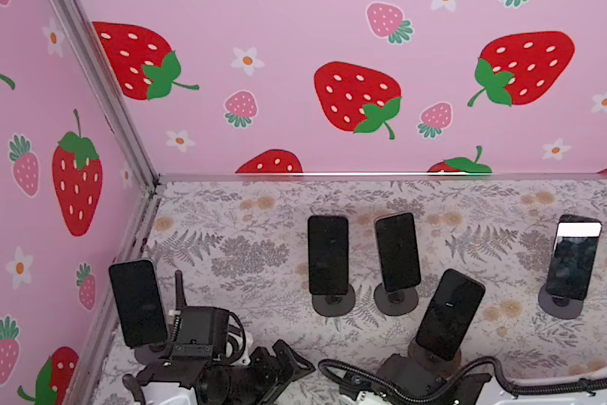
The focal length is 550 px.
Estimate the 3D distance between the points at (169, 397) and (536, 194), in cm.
89.1
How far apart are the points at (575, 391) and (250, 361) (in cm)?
45.0
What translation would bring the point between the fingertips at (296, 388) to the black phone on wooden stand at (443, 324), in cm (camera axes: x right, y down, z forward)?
24.8, -7.1, 17.0
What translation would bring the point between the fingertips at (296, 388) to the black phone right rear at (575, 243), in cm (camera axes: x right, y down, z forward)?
47.3, -22.4, 11.1
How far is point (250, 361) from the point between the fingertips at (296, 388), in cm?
10.5
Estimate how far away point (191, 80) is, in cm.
108.4
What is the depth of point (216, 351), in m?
0.709
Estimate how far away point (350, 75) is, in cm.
107.8
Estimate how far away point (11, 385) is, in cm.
81.3
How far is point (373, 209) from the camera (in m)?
1.183
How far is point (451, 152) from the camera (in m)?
1.223
